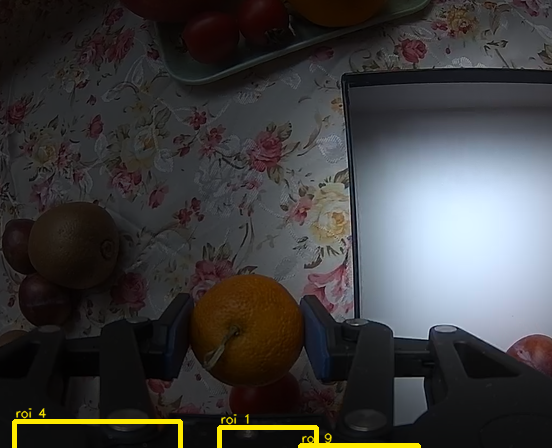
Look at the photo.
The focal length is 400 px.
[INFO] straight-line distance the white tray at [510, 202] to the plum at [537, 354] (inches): 3.2
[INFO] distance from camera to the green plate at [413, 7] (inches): 8.5
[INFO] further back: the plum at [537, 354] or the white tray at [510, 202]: white tray
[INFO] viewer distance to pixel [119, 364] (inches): 2.9
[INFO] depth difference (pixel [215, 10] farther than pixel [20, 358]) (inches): 5.9
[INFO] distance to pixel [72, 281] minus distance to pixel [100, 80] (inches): -2.2
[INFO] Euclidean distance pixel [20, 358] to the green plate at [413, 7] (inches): 10.2
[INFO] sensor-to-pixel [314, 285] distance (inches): 8.1
